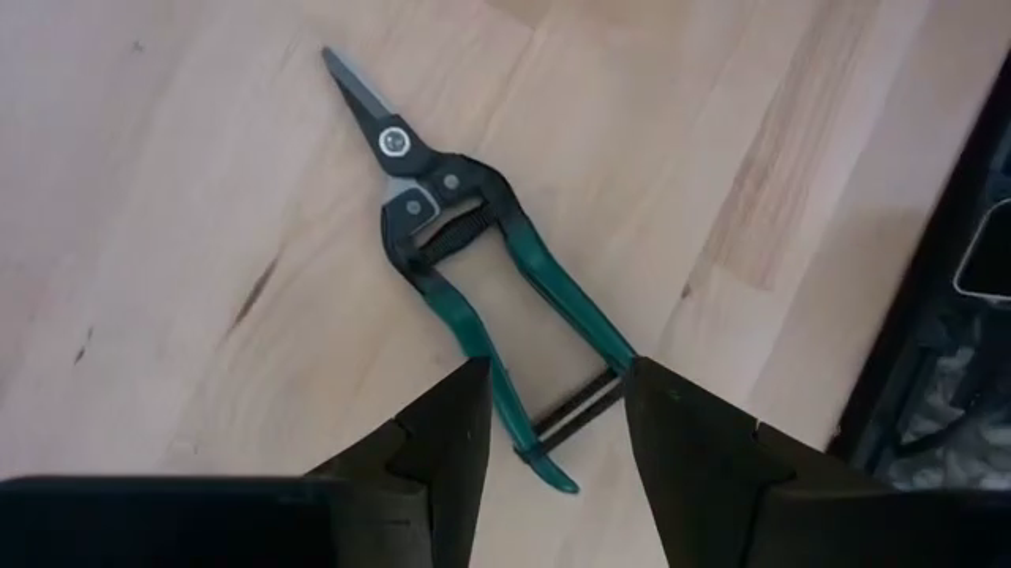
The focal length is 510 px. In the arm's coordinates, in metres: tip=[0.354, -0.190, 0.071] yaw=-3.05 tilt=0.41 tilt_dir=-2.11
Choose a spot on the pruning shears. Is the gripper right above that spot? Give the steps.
Pruning shears: pixel (458, 313)
Going straight down, the gripper lands at: (485, 336)
Gap right in the image ≈ -0.010 m
Gap up in the image ≈ 0.009 m
Image right, in the arm's axes = (cos(yaw), sin(yaw)) = (cos(-3.05), sin(-3.05)) = (-0.996, -0.091)
Image up, in the arm's axes = (-sin(yaw), cos(yaw)) = (0.091, -0.996)
Move = gap right × image right + gap up × image up = -0.010 × (-0.996, -0.091) + 0.009 × (0.091, -0.996) = (0.011, -0.008) m
Target = tip + move = (0.354, -0.190) + (0.011, -0.008) = (0.365, -0.198) m
Distance to move = √(0.011² + (-0.008)²) = 0.014 m
Lined up (within 0.02 m)? 0.014 < 0.02, so yes
